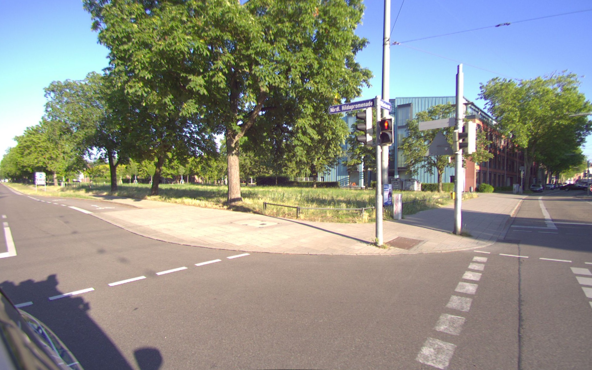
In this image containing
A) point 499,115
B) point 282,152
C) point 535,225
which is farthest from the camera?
point 499,115

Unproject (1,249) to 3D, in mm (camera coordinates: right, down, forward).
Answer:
(-6341, 1390, 6735)

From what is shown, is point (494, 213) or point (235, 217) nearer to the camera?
point (235, 217)

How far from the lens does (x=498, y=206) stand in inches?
732

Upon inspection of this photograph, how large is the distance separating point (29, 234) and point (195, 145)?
13.4 meters

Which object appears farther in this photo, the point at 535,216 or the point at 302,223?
the point at 535,216

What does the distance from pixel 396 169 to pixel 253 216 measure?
42.6 metres

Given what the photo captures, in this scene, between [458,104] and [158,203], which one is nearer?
[458,104]

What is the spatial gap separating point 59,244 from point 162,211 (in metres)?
6.19

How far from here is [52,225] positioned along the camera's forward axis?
32.5 feet

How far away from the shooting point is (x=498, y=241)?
7998 mm

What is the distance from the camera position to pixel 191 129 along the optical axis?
823 inches

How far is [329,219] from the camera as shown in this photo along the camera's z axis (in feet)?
33.5

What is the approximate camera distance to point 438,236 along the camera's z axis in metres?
8.19

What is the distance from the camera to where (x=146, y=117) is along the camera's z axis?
70.8 ft

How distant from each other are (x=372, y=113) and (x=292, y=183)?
4855 centimetres

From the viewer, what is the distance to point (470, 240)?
7.86 meters

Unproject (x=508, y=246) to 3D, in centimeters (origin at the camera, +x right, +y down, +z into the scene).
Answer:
(519, 145, 734)

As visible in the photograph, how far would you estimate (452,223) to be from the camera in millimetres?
10895

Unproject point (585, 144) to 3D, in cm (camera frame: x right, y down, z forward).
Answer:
(4340, -573, 4540)

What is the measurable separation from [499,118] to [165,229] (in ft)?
174

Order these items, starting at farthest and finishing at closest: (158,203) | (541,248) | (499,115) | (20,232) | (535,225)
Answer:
(499,115)
(158,203)
(535,225)
(20,232)
(541,248)

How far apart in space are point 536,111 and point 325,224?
142ft
